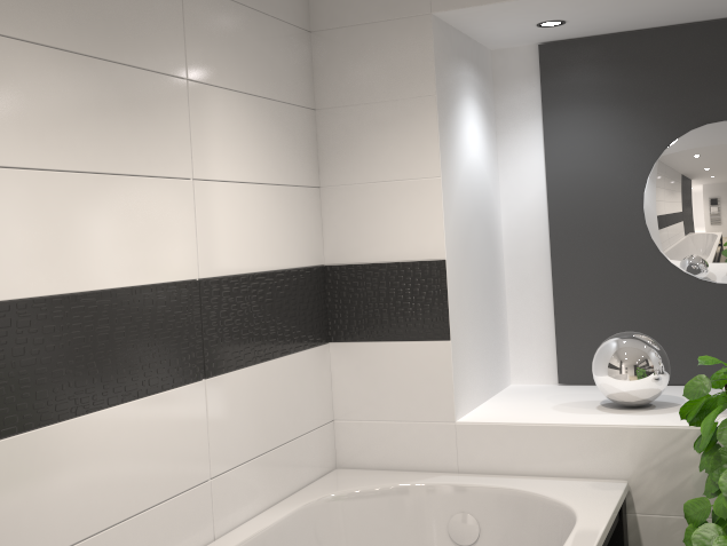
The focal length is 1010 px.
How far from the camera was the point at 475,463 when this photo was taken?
11.4 ft

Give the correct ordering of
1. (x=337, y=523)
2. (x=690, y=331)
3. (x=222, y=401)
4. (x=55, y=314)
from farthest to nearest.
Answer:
(x=690, y=331)
(x=337, y=523)
(x=222, y=401)
(x=55, y=314)

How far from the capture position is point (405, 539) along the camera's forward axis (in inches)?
133

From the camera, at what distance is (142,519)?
2.51m

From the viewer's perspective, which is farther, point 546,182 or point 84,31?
point 546,182

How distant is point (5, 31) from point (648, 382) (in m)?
2.39

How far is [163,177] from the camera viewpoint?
267 centimetres

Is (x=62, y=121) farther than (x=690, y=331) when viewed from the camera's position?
No

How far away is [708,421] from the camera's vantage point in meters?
2.87

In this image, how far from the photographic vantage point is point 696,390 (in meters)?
2.99

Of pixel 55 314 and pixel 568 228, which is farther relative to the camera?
pixel 568 228

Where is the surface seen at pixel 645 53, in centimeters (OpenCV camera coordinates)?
(110, -86, 401)

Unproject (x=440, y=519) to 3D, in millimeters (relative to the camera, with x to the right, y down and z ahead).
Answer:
(249, 805, 3367)

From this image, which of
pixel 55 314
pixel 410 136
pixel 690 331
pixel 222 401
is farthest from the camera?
pixel 690 331

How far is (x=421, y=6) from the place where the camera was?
3.47 m

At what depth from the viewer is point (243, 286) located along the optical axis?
10.0 feet

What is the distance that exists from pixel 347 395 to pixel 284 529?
2.32ft

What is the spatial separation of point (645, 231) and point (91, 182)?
242cm

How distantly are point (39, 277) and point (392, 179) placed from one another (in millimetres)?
1620

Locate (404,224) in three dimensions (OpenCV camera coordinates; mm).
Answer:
(142, -167, 3532)

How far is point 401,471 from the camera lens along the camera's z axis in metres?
3.59

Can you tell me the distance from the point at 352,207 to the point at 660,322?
1.34m

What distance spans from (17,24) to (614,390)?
2.33 meters
